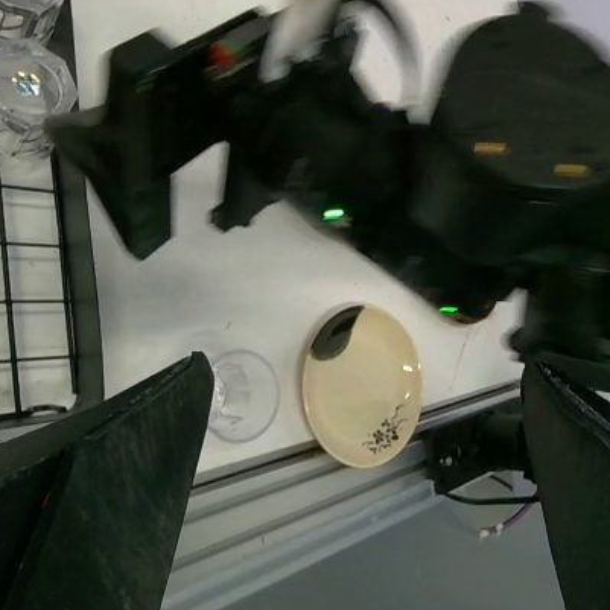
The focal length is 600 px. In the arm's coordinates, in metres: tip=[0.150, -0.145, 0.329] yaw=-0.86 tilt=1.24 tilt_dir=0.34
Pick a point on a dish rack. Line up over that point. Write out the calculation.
Dish rack: pixel (3, 352)
Spot straight below the gripper: (14, 391)
Offset right in the image: about -0.007 m
Offset up in the image: about 0.024 m
Image right, in the arm's axes = (cos(yaw), sin(yaw)) = (cos(-0.86), sin(-0.86)) = (0.652, -0.758)
Image up, in the arm's axes = (-sin(yaw), cos(yaw)) = (0.758, 0.652)
Move = offset right * image right + offset up * image up = -0.007 * (0.652, -0.758) + 0.024 * (0.758, 0.652) = (0.014, 0.021) m
Target = tip + move = (0.150, -0.145) + (0.014, 0.021) = (0.164, -0.124) m
Length of the move = sqrt(0.014^2 + 0.021^2) = 0.025 m
Lined up to begin with (within 0.02 m)? 0.025 >= 0.02, so no
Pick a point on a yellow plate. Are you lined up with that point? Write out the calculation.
Yellow plate: pixel (362, 367)
Spot straight below the gripper: (14, 391)
Offset right in the image: about 0.297 m
Offset up in the image: about 0.036 m
Image right, in the arm's axes = (cos(yaw), sin(yaw)) = (cos(-0.86), sin(-0.86)) = (0.652, -0.758)
Image up, in the arm's axes = (-sin(yaw), cos(yaw)) = (0.758, 0.652)
Move = offset right * image right + offset up * image up = 0.297 * (0.652, -0.758) + 0.036 * (0.758, 0.652) = (0.221, -0.202) m
Target = tip + move = (0.150, -0.145) + (0.221, -0.202) = (0.371, -0.347) m
Length of the move = sqrt(0.221^2 + (-0.202)^2) = 0.299 m
Lined up (within 0.02 m)? 0.299 >= 0.02, so no
